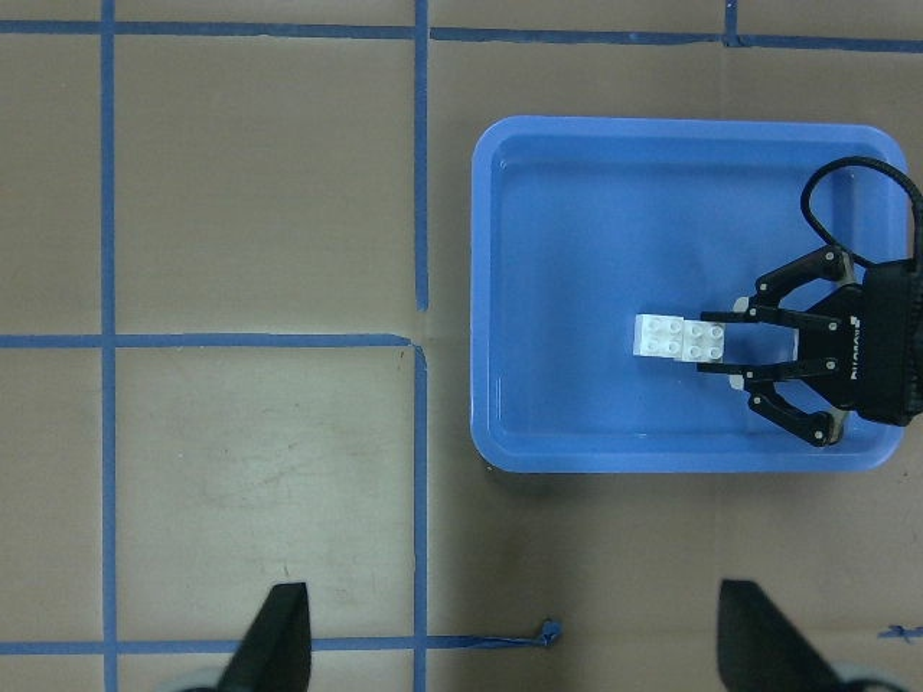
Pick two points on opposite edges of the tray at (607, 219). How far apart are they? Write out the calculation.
True span ≈ 26.2 cm
Edges: (685, 470), (689, 122)
Span in the image = √((689 - 685)² + (470 - 122)²) = 348 px
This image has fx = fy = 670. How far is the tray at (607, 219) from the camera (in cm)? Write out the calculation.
Depth = focal length · true span / span in the image = 670 · 26.2 / 348 = 50.4 cm
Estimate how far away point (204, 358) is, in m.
0.519
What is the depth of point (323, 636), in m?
0.526
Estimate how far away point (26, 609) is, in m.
0.515
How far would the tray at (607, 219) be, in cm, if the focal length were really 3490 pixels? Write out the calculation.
Depth = focal length · true span / span in the image = 3490 · 26.2 / 348 = 262.8 cm
